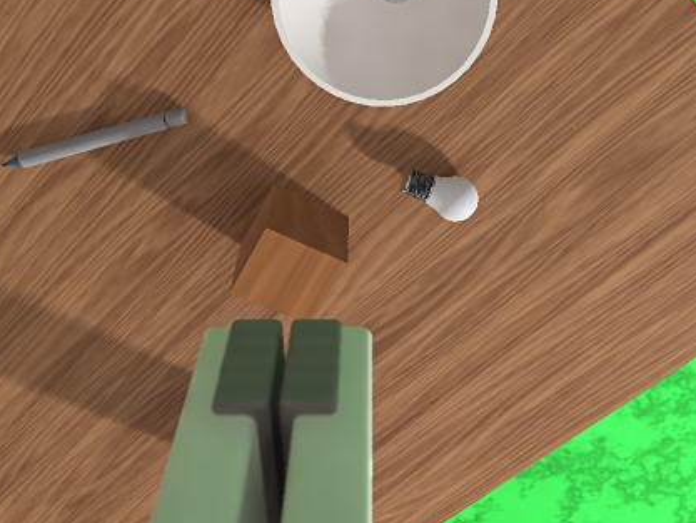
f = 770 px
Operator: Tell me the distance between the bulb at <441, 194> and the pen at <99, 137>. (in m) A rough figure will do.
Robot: 0.17 m
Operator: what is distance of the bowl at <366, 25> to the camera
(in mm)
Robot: 355 mm
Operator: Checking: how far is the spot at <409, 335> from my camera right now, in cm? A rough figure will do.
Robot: 47 cm
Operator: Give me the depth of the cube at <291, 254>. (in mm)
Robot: 380 mm
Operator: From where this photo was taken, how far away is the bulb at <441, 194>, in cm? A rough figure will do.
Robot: 39 cm
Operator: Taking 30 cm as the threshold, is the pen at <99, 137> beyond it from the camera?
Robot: yes
